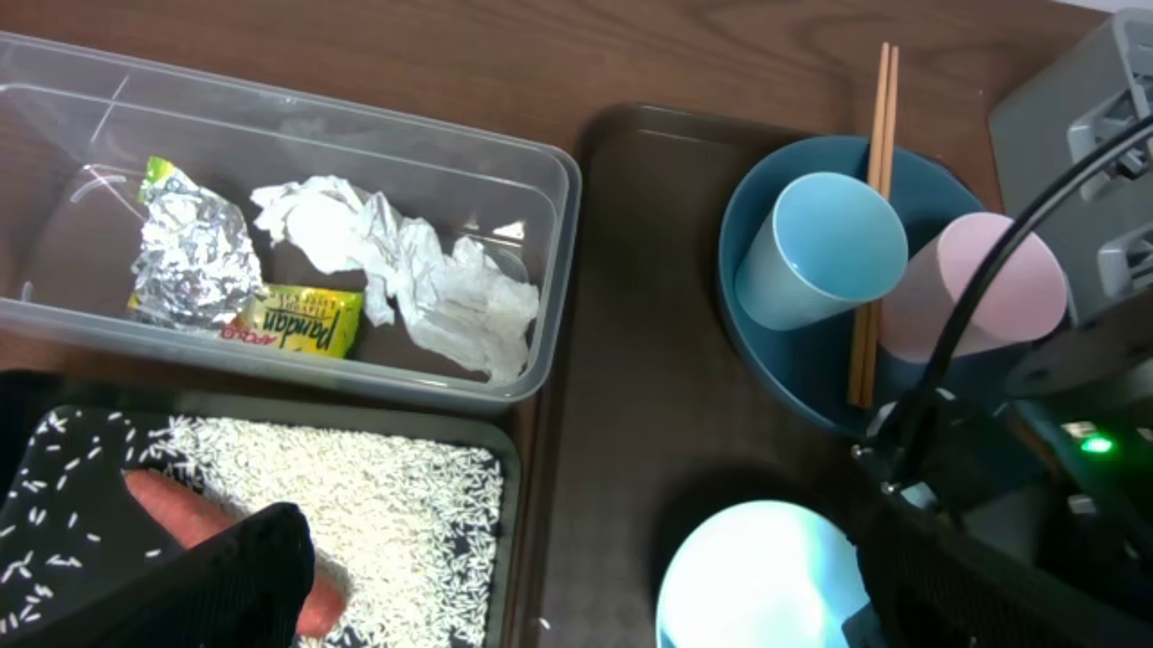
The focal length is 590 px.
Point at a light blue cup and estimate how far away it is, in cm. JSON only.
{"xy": [826, 258], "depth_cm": 35.7}
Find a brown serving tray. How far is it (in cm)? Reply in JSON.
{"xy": [671, 441], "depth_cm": 35.1}
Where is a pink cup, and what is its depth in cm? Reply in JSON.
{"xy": [1018, 314], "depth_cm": 31.4}
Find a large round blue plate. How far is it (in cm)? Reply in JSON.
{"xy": [798, 359], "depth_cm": 37.4}
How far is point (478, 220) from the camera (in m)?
0.350
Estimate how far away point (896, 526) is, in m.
0.087
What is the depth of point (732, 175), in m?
0.420
